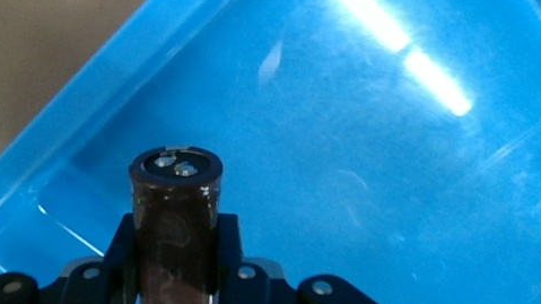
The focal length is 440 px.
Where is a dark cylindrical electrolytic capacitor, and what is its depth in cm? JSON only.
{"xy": [176, 180], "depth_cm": 13.3}
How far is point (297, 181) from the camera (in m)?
0.194
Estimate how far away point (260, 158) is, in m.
0.189
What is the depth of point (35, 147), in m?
0.154
